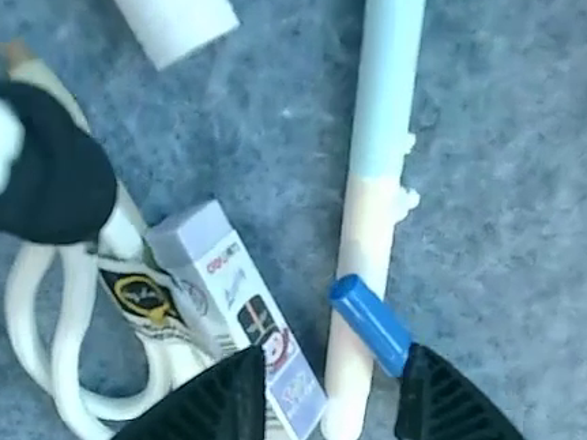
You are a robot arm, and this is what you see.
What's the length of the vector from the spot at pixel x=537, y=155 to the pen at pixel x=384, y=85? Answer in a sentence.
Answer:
The distance from the spot at pixel x=537, y=155 to the pen at pixel x=384, y=85 is 4.3 cm.
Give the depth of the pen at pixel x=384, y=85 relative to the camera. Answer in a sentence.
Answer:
From the viewpoint of this photo, the pen at pixel x=384, y=85 is 13.1 cm away.
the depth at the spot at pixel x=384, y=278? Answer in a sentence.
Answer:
The spot at pixel x=384, y=278 has a depth from the camera of 14.5 cm.
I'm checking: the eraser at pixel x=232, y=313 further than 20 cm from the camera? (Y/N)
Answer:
N
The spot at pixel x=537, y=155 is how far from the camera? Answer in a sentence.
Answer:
The spot at pixel x=537, y=155 lies at roughly 14.5 cm from the camera.
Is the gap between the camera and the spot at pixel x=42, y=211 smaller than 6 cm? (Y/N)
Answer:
N
